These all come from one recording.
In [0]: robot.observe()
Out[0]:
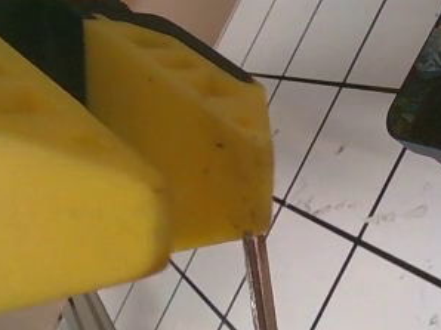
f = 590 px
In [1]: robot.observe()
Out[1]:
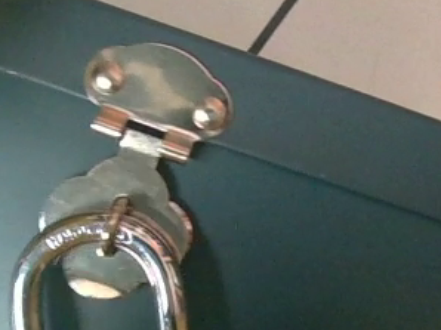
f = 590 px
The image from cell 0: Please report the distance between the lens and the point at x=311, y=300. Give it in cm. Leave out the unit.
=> 36.5
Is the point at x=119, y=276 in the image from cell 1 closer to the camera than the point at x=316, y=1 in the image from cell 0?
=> Yes
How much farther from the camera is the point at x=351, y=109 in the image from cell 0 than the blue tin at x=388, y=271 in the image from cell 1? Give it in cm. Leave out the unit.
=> 32.8
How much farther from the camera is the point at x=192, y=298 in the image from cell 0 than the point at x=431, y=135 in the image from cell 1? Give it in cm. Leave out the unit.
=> 41.3
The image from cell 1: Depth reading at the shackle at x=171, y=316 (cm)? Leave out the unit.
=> 8.8
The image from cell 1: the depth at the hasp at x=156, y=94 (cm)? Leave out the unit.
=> 9.0
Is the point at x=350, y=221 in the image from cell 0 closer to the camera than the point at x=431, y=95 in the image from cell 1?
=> No
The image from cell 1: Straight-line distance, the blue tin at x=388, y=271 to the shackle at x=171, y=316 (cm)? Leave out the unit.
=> 3.5
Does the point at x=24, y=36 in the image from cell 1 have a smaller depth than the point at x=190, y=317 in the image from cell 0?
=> Yes
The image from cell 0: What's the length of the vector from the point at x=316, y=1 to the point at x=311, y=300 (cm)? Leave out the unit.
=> 29.8
